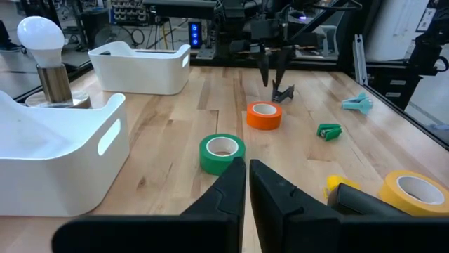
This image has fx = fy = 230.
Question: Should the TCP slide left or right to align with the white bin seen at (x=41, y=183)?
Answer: left

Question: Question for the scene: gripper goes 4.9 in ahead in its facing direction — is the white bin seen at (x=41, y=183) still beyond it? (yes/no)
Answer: no

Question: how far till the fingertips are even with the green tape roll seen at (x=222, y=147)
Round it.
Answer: about 20 cm

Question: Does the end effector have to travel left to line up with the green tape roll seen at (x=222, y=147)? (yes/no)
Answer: yes

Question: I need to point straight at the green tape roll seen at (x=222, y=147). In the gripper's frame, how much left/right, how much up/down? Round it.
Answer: 2 cm left / 8 cm down

